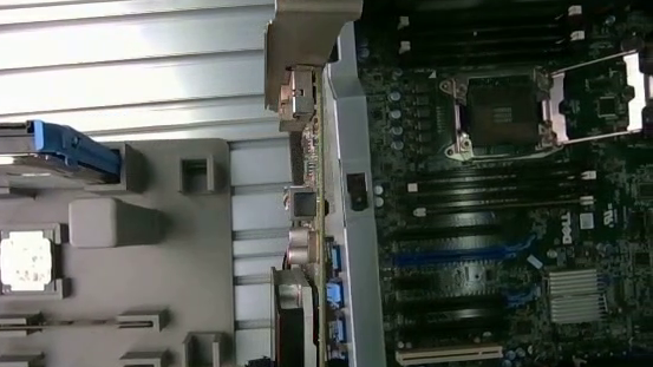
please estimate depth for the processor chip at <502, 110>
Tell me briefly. The distance from the camera to the processor chip at <502, 110> is 39.1 centimetres.
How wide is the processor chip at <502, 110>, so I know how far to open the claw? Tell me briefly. The span of the processor chip at <502, 110> from edge to edge is 6.1 centimetres.
